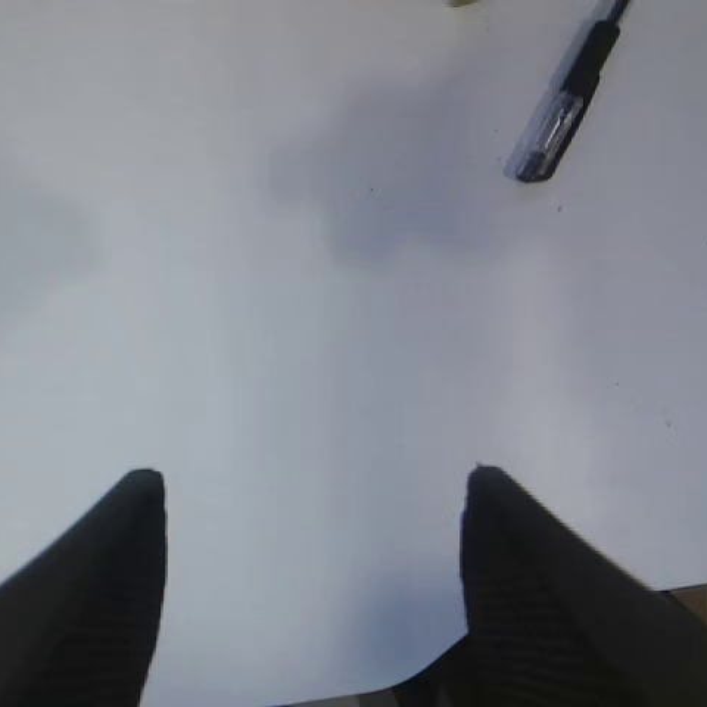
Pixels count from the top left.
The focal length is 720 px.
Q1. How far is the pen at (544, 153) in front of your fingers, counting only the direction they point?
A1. 7.5 in

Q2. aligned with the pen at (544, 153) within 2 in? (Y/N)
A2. N

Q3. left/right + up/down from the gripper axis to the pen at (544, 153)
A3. right by 3.6 in; up by 1.4 in

